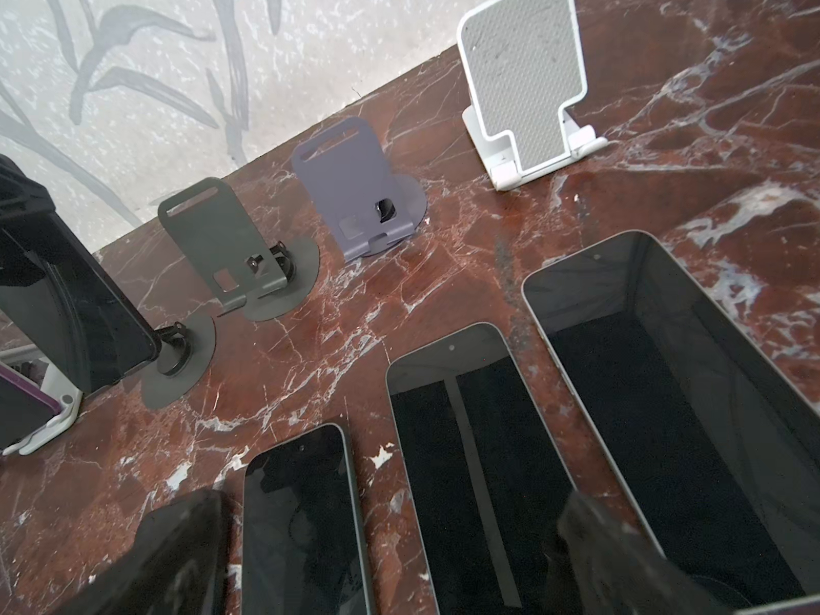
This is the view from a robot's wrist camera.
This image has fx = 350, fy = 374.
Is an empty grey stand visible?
yes
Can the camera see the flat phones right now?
yes
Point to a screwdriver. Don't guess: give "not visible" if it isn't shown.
not visible
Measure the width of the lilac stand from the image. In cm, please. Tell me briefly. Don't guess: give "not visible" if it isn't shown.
6.0 centimeters or so.
